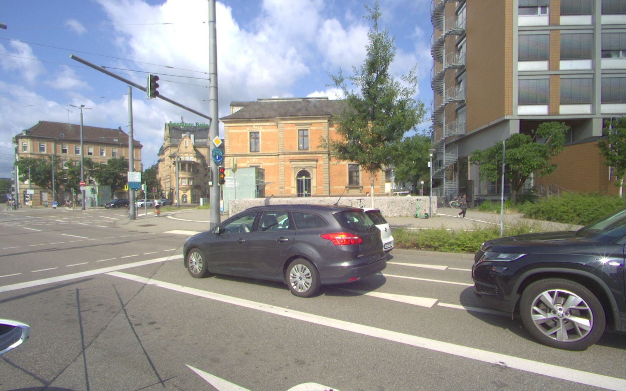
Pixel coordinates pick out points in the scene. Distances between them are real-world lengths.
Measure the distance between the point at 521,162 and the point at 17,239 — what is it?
1172 inches

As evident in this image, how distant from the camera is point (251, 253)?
567cm

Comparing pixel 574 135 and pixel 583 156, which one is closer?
pixel 583 156

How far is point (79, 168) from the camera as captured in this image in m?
71.2

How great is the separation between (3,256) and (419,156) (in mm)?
12695

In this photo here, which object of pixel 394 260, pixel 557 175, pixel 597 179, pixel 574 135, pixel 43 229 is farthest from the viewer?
pixel 574 135

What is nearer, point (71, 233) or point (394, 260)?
point (394, 260)

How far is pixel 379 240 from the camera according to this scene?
5.73 m

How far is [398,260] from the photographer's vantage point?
8.59 meters

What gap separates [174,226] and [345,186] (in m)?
24.0

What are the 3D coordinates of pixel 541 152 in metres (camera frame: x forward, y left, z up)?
(23.52, -16.78, 3.42)

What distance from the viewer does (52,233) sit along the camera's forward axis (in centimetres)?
1619

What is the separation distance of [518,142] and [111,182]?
81.8 meters

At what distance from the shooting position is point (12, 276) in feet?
22.0

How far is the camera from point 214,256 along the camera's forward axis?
6232 mm

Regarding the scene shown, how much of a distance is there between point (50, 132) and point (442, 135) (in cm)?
8706

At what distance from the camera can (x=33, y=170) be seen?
67.7 m

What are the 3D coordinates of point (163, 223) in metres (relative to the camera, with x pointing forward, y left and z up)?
(21.66, 10.17, -1.44)

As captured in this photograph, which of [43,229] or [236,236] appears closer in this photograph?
[236,236]

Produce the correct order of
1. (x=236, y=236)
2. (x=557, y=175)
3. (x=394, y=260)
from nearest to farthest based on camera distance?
(x=236, y=236) < (x=394, y=260) < (x=557, y=175)

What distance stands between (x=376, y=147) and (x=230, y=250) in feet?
22.4

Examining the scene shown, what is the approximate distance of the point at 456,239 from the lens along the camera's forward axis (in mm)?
9382

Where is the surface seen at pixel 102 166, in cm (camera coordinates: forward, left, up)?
(7910, 5207, 828)
